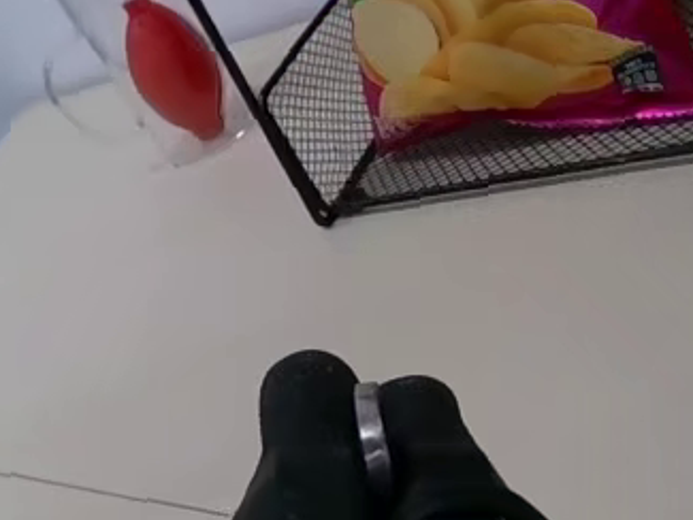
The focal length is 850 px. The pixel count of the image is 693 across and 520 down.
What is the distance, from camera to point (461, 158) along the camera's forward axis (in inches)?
14.58

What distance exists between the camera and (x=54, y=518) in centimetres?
30.8

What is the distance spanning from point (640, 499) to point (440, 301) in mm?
115

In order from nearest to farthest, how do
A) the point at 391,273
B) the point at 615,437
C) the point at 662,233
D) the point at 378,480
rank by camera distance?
the point at 378,480 < the point at 615,437 < the point at 662,233 < the point at 391,273

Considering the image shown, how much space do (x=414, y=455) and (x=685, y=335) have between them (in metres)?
0.191

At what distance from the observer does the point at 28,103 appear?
2.763 feet

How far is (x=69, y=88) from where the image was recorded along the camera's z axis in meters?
0.802

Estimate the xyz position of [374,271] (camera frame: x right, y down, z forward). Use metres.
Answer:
(0.011, 0.005, 0.342)

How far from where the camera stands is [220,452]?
296 mm

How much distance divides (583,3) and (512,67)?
0.108 ft

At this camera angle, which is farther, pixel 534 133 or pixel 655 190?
pixel 534 133

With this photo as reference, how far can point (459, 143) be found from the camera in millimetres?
380

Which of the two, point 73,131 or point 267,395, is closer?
point 267,395

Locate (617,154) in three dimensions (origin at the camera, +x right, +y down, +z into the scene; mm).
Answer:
(97, -37, 317)

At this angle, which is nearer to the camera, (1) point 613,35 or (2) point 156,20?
(1) point 613,35

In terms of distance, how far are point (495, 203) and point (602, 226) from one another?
0.166 ft

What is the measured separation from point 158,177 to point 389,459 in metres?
0.470

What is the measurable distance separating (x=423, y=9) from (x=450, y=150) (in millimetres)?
76

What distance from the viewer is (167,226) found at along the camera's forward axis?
466mm

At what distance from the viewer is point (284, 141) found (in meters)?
0.361

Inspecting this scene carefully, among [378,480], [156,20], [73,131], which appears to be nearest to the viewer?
[378,480]

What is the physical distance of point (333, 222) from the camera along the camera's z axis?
38.5 cm

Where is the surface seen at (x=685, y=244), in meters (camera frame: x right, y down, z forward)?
(0.107, -0.004, 0.278)
